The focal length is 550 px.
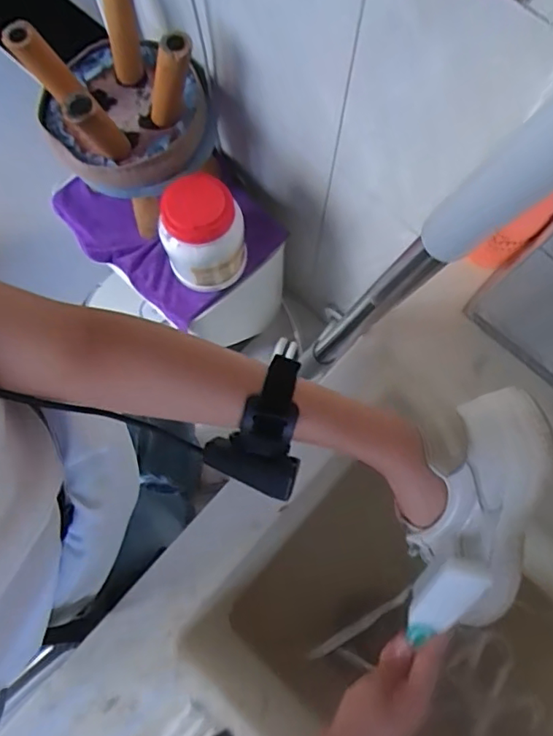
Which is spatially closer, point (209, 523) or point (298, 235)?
point (209, 523)

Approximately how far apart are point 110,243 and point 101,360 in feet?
2.66

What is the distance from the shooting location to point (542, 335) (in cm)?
51.3

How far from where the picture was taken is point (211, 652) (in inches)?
22.79

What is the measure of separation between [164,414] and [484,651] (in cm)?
51.7

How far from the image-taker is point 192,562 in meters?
0.51

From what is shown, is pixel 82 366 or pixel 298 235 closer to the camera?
pixel 82 366

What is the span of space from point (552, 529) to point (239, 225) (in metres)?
0.65

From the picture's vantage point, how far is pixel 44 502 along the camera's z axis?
1.098 feet

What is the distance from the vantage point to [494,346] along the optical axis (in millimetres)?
576

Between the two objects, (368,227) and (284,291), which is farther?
(284,291)

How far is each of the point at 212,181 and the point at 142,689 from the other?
2.324 ft

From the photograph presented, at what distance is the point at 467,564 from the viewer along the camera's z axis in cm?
38.0

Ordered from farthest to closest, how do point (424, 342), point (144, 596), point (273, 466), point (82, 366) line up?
point (424, 342), point (144, 596), point (273, 466), point (82, 366)

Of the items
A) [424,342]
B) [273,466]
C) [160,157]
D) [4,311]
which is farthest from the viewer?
[160,157]

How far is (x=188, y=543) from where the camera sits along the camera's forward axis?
513mm

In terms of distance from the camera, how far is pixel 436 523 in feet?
1.29

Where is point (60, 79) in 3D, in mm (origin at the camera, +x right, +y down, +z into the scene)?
(-322, -431, 822)

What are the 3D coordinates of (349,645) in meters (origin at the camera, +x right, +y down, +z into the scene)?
(0.086, 0.325, 0.652)

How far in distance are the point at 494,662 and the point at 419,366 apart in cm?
37.0

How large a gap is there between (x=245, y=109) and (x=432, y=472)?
0.80 m

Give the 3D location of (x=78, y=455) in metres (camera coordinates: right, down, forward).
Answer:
(-0.153, 0.067, 0.426)

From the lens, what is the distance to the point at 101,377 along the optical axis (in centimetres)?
35.2
